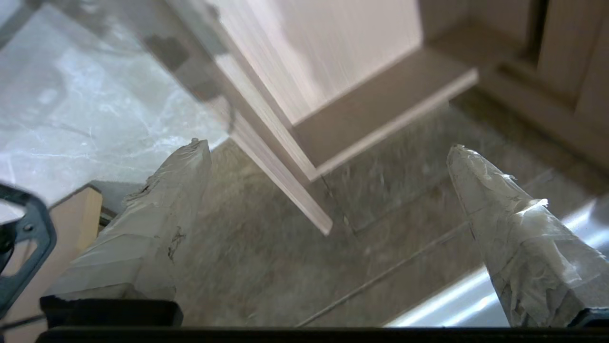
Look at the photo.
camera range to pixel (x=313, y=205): 16 in.
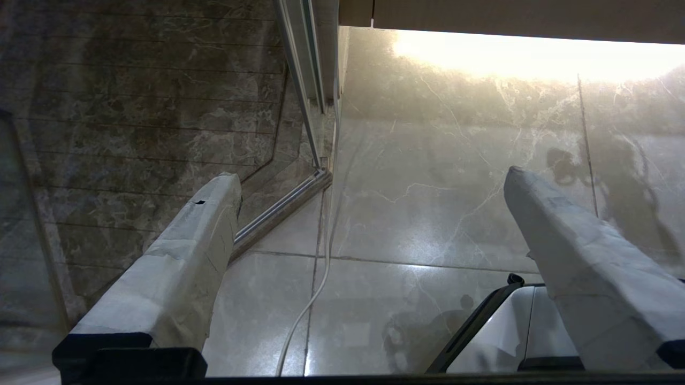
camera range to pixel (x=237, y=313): 26 in.
